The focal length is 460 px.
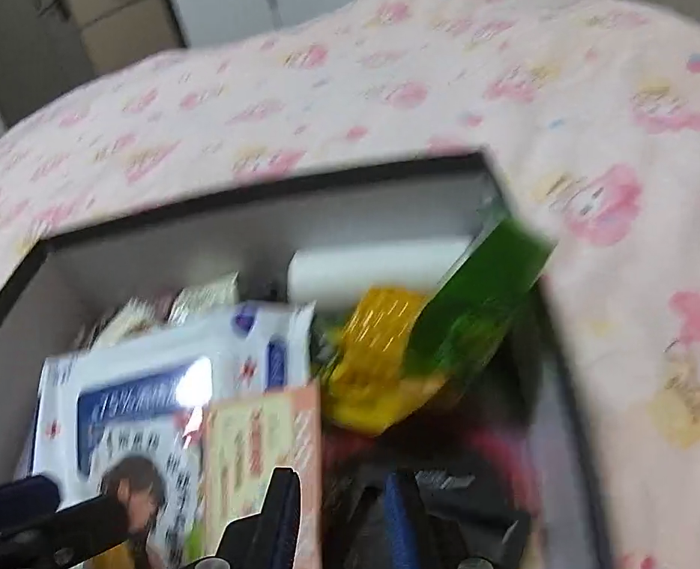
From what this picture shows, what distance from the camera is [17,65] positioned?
2031 mm

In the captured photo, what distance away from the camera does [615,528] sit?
0.504ft

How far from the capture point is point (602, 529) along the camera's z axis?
0.296 ft

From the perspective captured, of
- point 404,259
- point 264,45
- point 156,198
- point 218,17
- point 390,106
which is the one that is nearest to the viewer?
point 404,259

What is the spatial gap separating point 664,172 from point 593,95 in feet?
0.50

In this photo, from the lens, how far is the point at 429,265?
9.55 inches

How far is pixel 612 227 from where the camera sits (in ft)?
0.90

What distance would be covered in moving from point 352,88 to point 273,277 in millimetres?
430

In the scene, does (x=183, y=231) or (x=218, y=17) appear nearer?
(x=183, y=231)

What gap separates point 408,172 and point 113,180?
0.46 metres

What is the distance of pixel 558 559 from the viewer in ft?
0.41

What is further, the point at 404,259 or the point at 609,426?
the point at 404,259

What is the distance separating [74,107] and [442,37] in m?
0.82

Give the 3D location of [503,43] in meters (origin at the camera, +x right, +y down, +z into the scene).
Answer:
(0.203, -0.332, 0.542)

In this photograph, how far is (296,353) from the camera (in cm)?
18.4

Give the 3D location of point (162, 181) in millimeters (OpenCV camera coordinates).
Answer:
(-214, -126, 496)

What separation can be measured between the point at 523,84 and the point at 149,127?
1.805ft

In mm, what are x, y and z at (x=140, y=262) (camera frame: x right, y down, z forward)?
(-135, -18, 280)

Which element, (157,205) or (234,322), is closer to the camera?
(234,322)

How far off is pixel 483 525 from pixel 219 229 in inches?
8.30

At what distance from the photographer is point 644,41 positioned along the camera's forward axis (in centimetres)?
40.3

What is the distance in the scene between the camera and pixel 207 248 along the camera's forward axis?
0.27 m

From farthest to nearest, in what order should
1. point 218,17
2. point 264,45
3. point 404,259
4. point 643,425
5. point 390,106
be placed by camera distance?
point 218,17, point 264,45, point 390,106, point 404,259, point 643,425
